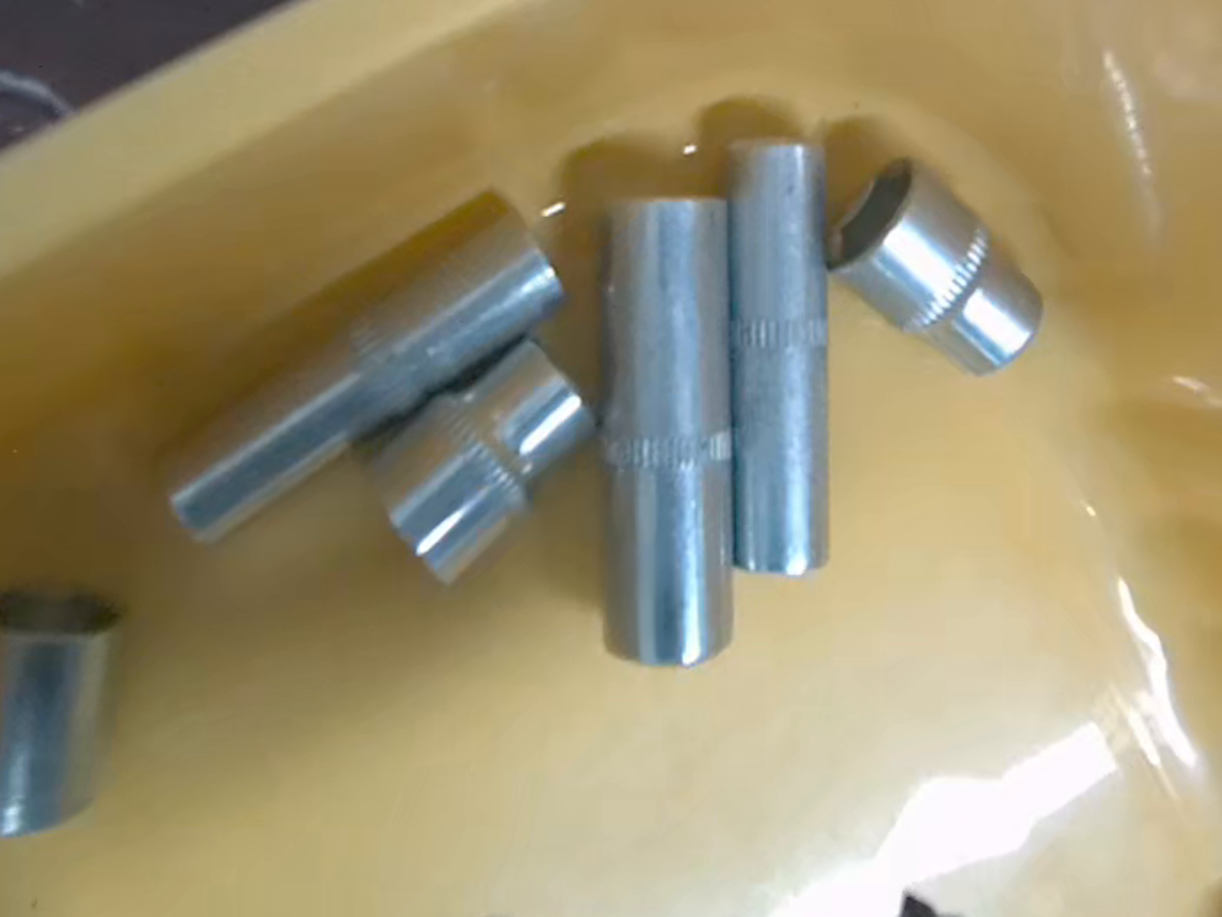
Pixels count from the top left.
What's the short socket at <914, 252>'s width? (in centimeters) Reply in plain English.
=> The estimated width of the short socket at <914, 252> is 1.5 cm.
